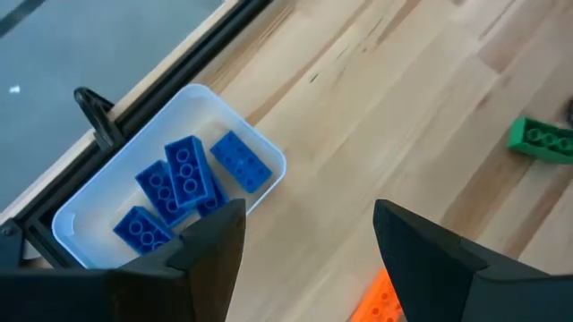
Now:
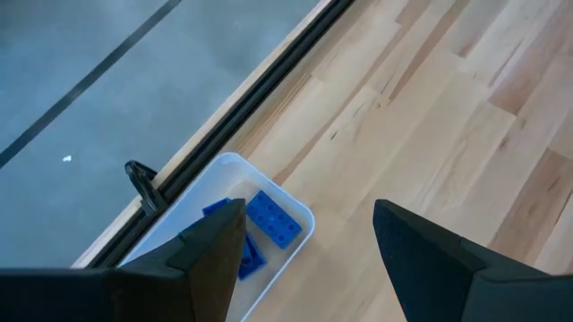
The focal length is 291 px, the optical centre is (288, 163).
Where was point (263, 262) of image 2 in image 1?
hidden
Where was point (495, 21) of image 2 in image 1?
out of view
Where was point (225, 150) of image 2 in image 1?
[194, 82]
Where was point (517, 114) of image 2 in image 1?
[501, 72]
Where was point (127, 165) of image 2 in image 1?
[77, 91]
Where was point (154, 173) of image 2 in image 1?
[110, 104]
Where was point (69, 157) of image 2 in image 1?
[17, 88]
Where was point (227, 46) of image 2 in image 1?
out of view
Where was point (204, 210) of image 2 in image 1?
[167, 148]
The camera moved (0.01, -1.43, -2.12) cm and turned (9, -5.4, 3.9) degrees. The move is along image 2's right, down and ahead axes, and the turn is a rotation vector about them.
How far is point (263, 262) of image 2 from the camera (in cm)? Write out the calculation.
In image 1: hidden, so can't triangulate
Estimated depth ~ 32.1 cm
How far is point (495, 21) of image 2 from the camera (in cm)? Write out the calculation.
In image 1: out of view, so can't triangulate
Estimated depth ~ 40.9 cm
